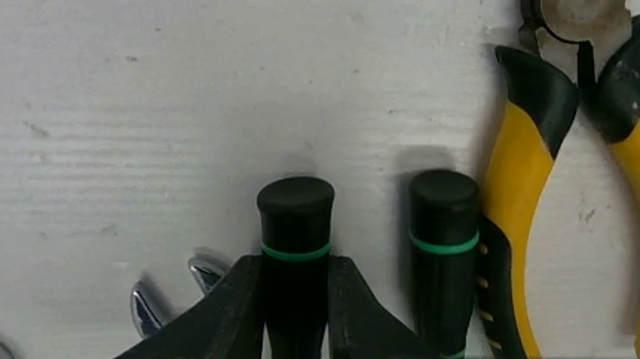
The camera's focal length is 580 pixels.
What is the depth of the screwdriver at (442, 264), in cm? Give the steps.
Real span ≈ 1.5 cm
Edges: (412, 264), (474, 264)
Span in pixels = 474 − 412 = 62 px
Distance = focal length × real span / span in pixels = 580 × 1.5 / 62 = 14.0 cm
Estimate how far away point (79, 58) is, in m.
0.128
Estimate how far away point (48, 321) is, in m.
0.155
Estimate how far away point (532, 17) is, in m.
0.122
